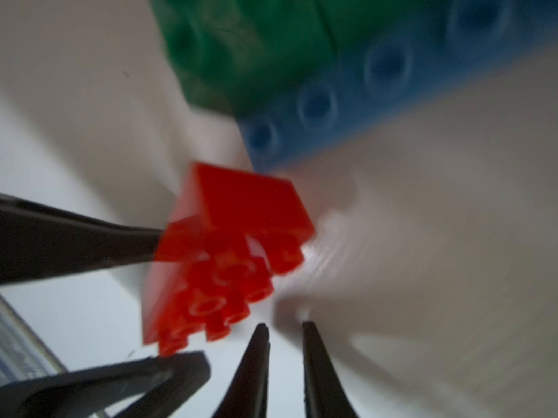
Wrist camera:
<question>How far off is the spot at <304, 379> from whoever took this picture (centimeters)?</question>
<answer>Approximately 8.2 centimeters.</answer>
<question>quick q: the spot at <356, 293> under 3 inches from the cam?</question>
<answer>No.</answer>
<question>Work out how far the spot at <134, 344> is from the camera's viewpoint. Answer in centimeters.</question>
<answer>Approximately 14.7 centimeters.</answer>
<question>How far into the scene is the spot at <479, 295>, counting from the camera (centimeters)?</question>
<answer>Approximately 8.1 centimeters.</answer>
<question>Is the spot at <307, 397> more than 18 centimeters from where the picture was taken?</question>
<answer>No.</answer>
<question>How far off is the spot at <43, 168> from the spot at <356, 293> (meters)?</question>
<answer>Approximately 0.189 meters.</answer>
